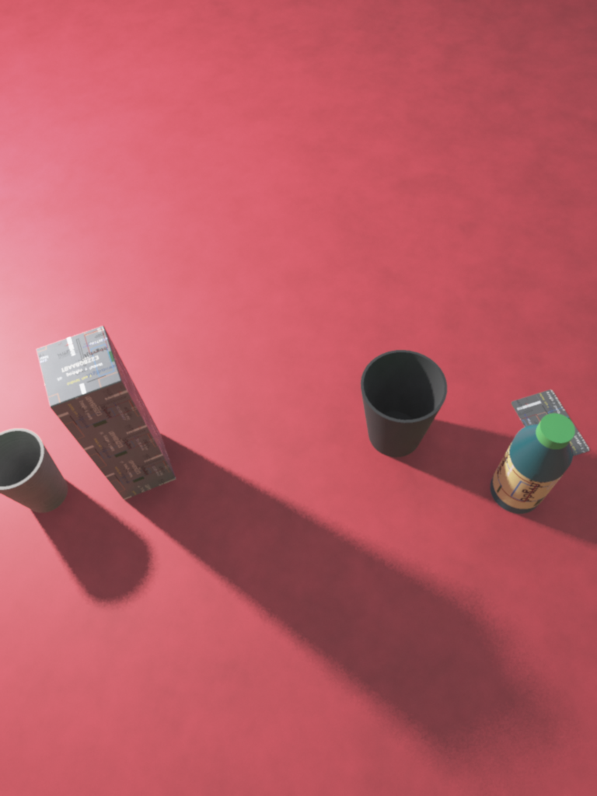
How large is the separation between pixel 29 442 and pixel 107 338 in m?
0.188

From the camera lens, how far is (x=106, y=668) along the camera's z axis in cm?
58.9

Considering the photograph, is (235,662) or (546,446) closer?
(546,446)

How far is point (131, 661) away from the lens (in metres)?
0.591

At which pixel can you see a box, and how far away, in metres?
(105, 411), 0.536 metres

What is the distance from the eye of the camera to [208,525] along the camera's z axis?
659 millimetres

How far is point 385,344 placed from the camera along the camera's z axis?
77.2cm

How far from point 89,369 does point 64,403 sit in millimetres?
36

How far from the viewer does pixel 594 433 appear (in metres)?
0.694

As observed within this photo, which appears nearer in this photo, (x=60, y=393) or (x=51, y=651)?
(x=60, y=393)

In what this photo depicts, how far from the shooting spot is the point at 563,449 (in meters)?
0.550

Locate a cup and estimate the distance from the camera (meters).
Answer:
(21, 463), 0.665 meters

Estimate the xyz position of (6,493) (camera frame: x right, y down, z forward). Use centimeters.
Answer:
(-29.1, 9.5, 60.4)

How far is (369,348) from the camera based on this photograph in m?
0.770

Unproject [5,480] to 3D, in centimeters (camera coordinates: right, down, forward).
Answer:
(-31.3, 8.8, 64.9)

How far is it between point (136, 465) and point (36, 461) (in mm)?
130

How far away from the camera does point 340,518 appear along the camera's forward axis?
656mm

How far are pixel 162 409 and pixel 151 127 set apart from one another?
55.8 centimetres

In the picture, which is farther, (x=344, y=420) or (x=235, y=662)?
(x=344, y=420)
